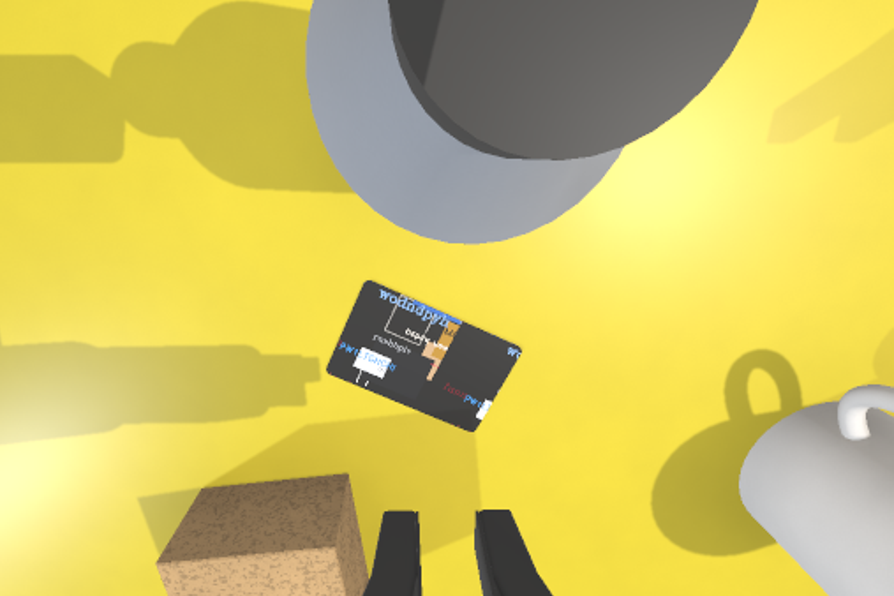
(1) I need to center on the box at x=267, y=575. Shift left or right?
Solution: left
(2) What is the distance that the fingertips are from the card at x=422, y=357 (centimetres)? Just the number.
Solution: 12.1
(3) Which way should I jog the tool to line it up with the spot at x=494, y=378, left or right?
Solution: right
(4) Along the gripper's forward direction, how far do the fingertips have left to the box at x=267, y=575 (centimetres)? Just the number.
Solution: 6.5
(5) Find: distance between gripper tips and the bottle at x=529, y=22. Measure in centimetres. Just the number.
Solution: 12.2
